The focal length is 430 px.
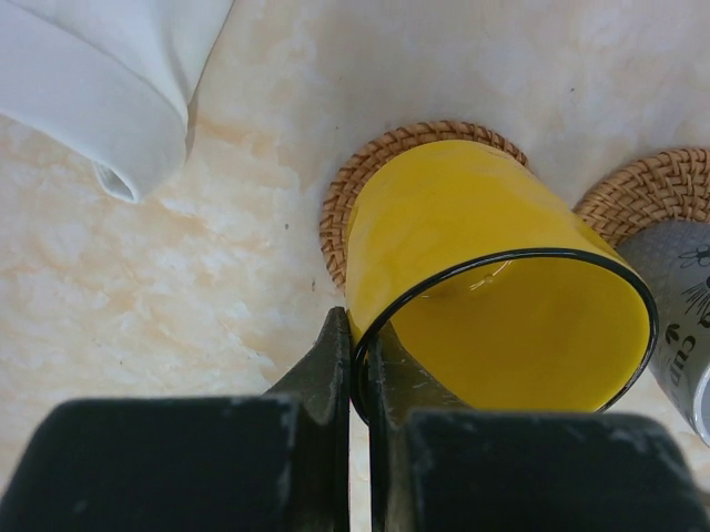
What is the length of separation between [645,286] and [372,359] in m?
0.07

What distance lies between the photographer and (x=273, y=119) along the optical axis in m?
0.20

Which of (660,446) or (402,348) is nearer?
(660,446)

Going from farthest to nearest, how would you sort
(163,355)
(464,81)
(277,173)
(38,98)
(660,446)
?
1. (163,355)
2. (277,173)
3. (464,81)
4. (38,98)
5. (660,446)

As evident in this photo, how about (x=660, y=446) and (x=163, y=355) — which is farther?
(x=163, y=355)

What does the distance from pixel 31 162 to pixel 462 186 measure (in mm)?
209

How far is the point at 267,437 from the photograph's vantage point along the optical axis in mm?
33

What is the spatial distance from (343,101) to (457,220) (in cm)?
10.2

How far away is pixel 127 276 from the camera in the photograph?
23.2cm

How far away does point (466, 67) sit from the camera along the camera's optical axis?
0.18 metres

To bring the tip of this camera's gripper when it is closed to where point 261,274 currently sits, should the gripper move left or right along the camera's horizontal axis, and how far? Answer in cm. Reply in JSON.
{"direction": "left", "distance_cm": 5.3}

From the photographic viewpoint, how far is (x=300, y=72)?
187 millimetres

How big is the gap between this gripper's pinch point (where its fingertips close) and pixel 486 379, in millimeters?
53

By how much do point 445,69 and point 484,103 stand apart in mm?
23

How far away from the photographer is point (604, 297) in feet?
0.45

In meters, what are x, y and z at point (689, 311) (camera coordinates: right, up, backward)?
(0.107, -0.015, -0.139)

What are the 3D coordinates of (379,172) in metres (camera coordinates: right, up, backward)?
(0.008, 0.039, -0.180)

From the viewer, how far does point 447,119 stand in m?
0.19

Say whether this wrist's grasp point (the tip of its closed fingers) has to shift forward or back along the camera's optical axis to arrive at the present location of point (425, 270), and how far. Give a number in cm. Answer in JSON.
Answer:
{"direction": "back", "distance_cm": 4.3}

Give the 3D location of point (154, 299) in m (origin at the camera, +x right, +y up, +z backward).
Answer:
(-0.113, -0.018, -0.237)

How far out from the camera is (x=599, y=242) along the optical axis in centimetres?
11.3

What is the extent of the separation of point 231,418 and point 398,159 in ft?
0.50

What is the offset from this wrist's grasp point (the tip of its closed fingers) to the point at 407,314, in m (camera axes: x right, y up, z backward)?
(0.019, -0.002, -0.039)

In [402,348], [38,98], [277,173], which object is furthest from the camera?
[277,173]

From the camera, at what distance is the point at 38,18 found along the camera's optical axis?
0.533ft

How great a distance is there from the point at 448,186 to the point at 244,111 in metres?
0.11

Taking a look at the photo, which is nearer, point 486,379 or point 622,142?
point 486,379
